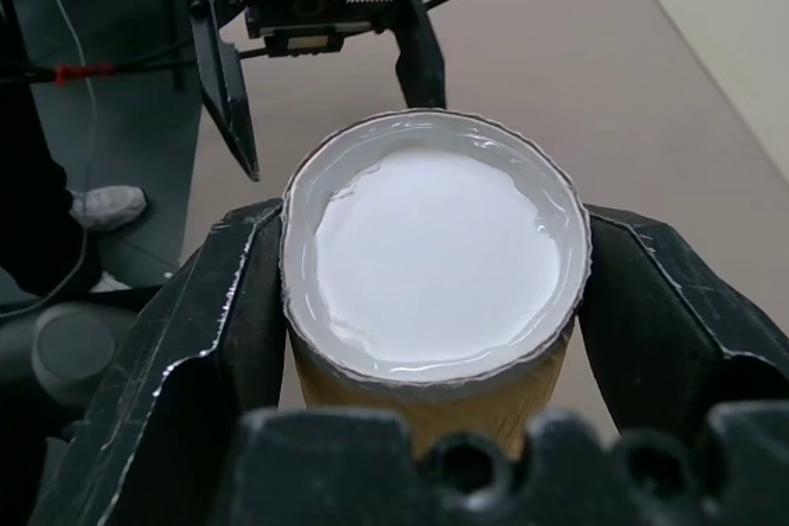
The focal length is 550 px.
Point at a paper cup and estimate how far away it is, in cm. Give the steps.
Location: (437, 241)
Endpoints: (282, 279), (583, 284)
Span in the image = sqrt((583 - 282)^2 + (284 - 279)^2) = 301 px
Real span: about 4.7 cm
Distance = focal length * real span / span in the image = 550 * 4.7 / 301 = 8.6 cm
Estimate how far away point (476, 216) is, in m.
0.10
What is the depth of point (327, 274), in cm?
9.0
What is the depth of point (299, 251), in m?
0.09
